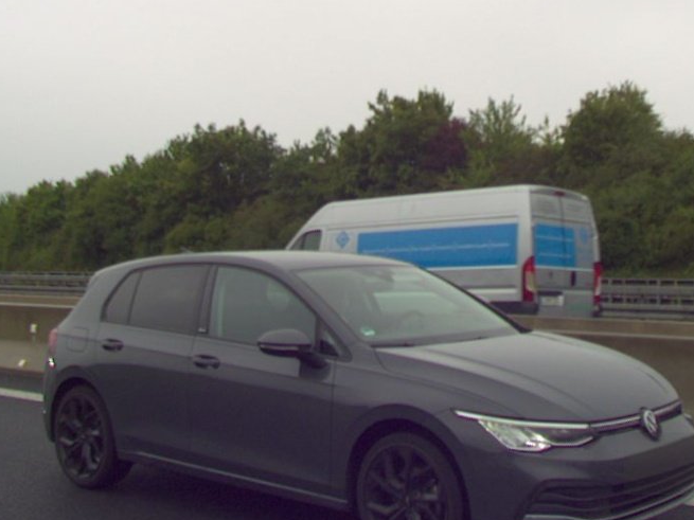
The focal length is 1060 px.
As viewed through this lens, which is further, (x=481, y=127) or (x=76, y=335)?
(x=481, y=127)

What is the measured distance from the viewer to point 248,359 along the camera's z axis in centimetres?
558

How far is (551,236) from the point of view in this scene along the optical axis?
1409 centimetres

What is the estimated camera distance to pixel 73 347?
659 centimetres

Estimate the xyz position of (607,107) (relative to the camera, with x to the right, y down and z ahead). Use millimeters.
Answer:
(14560, -8268, 58551)

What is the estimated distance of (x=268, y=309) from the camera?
24.7ft

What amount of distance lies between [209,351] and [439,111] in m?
64.2

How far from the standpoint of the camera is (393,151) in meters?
65.4

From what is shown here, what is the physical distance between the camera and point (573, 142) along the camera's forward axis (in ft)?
196

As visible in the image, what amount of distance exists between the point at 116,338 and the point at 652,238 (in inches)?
347

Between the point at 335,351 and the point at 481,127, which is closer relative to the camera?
the point at 335,351

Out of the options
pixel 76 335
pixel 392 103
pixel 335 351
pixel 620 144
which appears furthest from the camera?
pixel 392 103

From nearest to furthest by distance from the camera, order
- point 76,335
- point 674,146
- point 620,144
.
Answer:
point 76,335 < point 674,146 < point 620,144

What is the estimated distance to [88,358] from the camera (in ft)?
21.5

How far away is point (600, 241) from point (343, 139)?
5738cm

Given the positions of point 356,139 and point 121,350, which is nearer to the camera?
point 121,350

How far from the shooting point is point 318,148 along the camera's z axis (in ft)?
242

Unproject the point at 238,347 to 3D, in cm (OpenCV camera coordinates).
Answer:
(-58, 46, 571)

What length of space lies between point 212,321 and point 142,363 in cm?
46

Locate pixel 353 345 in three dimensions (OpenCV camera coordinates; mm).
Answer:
(41, 462, 5886)

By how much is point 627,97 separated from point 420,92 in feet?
47.4

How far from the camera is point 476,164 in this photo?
6371 centimetres

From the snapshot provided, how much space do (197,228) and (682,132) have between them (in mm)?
37643
